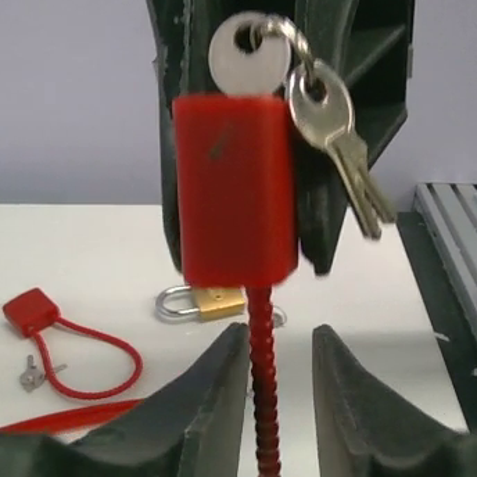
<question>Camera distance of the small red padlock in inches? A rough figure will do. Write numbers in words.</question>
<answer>three inches</answer>
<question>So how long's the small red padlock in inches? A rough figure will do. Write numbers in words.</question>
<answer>one inch</answer>
